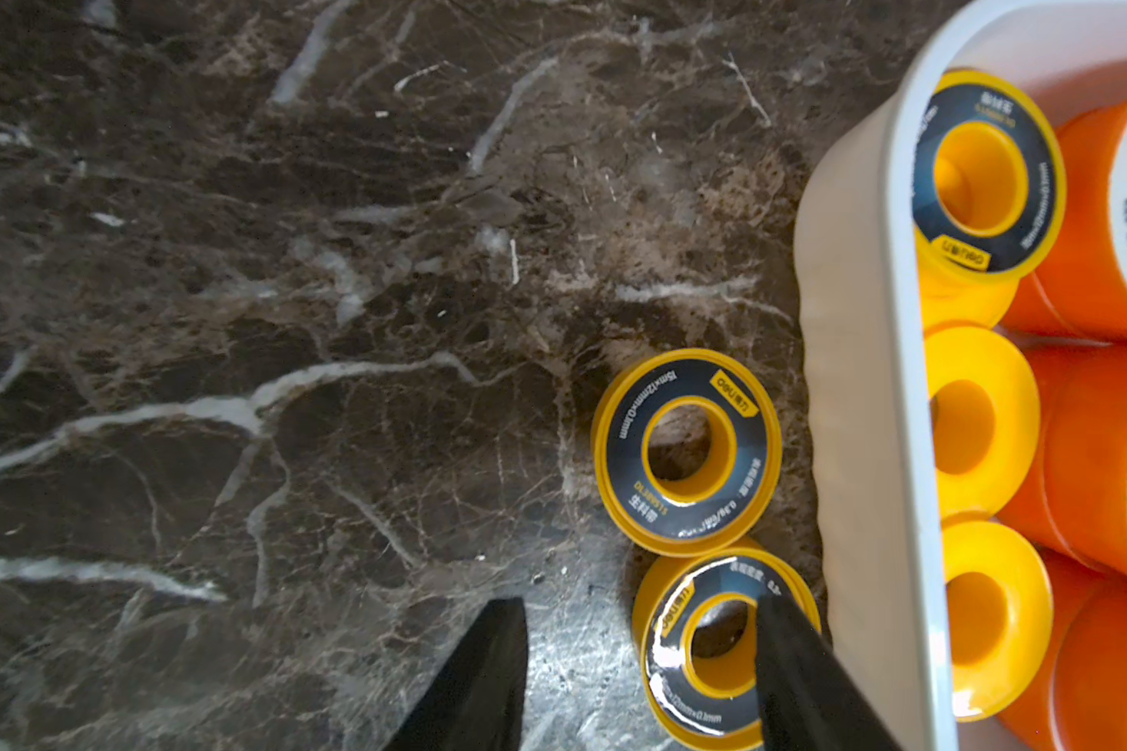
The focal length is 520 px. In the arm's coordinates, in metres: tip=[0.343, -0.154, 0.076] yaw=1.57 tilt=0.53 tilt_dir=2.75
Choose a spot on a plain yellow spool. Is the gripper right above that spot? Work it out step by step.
Plain yellow spool: pixel (999, 596)
Spot straight below the gripper: (590, 506)
Offset right in the picture: about 0.124 m
Offset up in the picture: about -0.027 m
Picture right, in the arm's axes = (cos(yaw), sin(yaw)) = (cos(1.57), sin(1.57)) = (0.001, 1.000)
Picture up, in the arm's axes = (-sin(yaw), cos(yaw)) = (-1.000, 0.001)
Move = offset right * picture right + offset up * picture up = 0.124 * (0.001, 1.000) + (-0.027) * (-1.000, 0.001) = (0.027, 0.124) m
New position = tip + move = (0.343, -0.154) + (0.027, 0.124) = (0.370, -0.030) m
Length of the move = sqrt(0.027^2 + 0.124^2) = 0.127 m
Lined up (within 0.02 m)? 0.127 >= 0.02, so no
